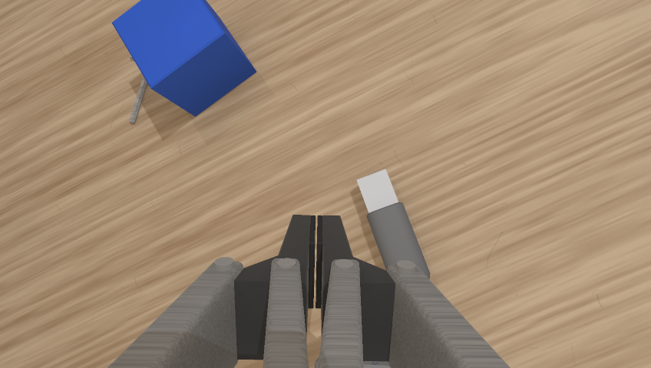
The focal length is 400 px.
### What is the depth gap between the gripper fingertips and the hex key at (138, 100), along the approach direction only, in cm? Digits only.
11.0

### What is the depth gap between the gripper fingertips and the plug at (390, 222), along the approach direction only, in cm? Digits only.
4.2

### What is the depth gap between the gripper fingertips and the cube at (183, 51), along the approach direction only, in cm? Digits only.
6.7

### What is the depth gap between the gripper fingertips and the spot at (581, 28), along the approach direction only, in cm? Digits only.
7.9

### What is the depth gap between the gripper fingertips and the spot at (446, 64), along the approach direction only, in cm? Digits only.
8.5

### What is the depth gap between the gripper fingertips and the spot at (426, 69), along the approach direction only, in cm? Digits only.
8.6

